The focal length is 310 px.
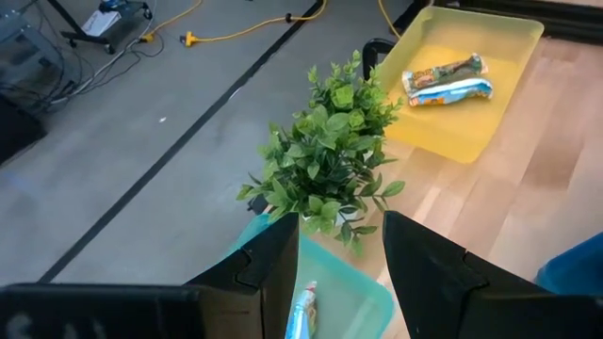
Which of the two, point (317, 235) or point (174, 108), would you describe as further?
point (174, 108)

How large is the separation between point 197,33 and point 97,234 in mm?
1711

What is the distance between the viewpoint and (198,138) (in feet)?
5.909

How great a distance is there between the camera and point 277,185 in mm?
311

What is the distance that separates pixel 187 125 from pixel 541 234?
1.855m

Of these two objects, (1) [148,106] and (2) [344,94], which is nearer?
(2) [344,94]

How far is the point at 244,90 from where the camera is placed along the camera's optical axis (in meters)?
1.946

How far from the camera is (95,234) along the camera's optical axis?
5.184 ft

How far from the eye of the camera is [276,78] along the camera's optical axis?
6.376ft

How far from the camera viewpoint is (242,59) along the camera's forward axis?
6.994 feet

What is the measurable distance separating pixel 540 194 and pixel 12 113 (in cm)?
282.3

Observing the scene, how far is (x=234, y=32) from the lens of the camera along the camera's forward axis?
7.719 feet

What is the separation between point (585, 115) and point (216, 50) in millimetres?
2269

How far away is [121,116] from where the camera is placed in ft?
6.824

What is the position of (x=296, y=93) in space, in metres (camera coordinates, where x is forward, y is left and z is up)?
(1.834, 0.048, 0.474)

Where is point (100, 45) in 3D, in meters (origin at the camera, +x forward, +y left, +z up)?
(2.689, 1.819, 1.132)

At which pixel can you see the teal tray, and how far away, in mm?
(363,292), 366 mm

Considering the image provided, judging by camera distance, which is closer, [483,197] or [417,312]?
[417,312]
